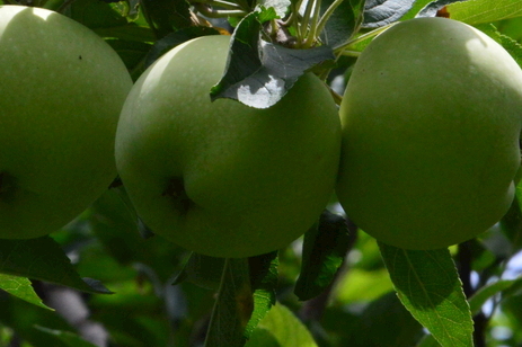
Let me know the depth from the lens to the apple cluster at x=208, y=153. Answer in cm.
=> 43
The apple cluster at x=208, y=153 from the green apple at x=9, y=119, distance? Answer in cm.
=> 6
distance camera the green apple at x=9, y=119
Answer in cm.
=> 44
